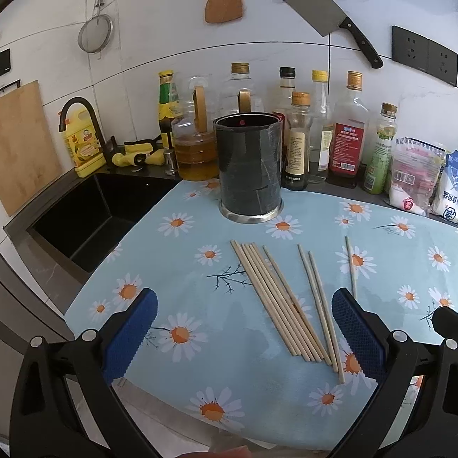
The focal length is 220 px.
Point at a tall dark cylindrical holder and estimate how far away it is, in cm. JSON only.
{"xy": [248, 138], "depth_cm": 27.8}
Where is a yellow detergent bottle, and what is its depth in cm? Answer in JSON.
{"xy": [82, 143], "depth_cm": 54.3}
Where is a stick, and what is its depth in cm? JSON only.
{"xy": [317, 277], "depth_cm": 27.5}
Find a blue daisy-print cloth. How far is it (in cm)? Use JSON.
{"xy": [213, 355], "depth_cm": 20.7}
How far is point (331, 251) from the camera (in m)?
0.311
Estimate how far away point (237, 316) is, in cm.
24.3
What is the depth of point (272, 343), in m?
0.215
